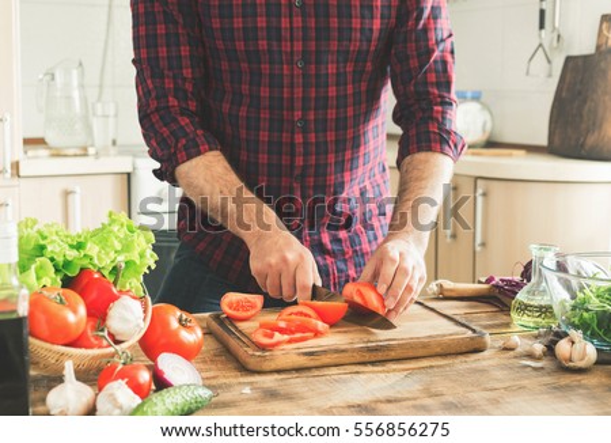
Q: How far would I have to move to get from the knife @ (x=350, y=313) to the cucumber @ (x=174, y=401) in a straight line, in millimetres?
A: 552 mm
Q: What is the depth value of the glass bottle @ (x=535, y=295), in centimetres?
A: 242.8 cm
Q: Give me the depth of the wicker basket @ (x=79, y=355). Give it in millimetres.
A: 2031 mm
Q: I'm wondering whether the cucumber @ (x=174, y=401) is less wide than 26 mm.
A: No
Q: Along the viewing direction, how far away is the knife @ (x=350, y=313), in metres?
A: 2.373 m
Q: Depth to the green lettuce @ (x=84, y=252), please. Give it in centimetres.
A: 212.6 cm
